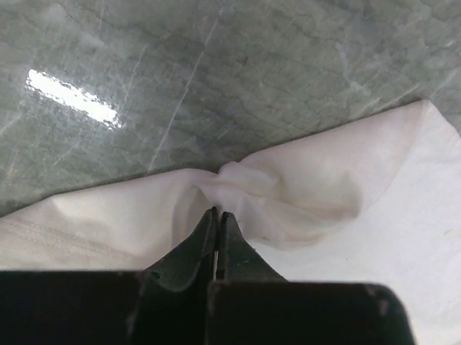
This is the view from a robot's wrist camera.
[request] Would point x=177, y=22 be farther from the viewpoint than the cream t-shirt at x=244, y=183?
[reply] no
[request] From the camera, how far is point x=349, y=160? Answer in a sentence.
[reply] From where the picture was taken, point x=349, y=160 is about 15.7cm away.
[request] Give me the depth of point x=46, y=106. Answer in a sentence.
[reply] The camera sees point x=46, y=106 at a depth of 13.7cm.
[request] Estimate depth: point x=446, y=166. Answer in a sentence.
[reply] Point x=446, y=166 is at a depth of 18.7cm.
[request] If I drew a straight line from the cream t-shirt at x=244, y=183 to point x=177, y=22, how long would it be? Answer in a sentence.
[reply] Point x=177, y=22 lies at a distance from the cream t-shirt at x=244, y=183 of about 7.7cm.
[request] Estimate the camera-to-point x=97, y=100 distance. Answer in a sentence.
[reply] Along the camera's viewing axis, point x=97, y=100 is 14.0cm out.
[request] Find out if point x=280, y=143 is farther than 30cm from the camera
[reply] no
